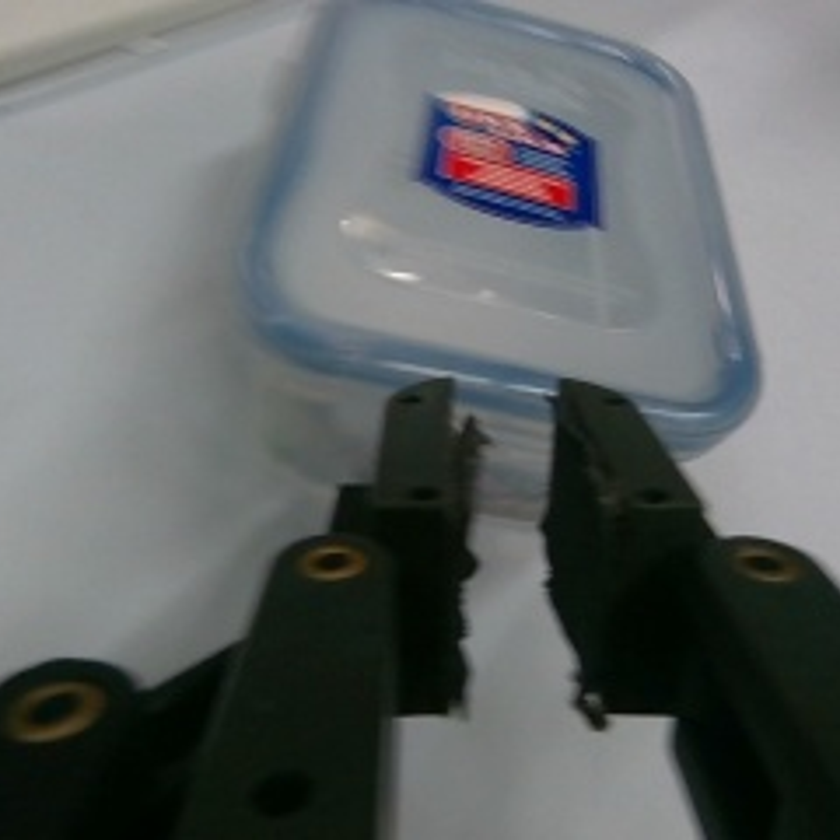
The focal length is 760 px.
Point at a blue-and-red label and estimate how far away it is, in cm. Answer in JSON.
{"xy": [509, 159], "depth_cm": 14.3}
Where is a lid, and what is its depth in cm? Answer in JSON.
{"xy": [488, 250], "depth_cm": 12.7}
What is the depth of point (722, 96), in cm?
29.1
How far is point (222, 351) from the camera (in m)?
0.167
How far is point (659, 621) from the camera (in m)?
0.070
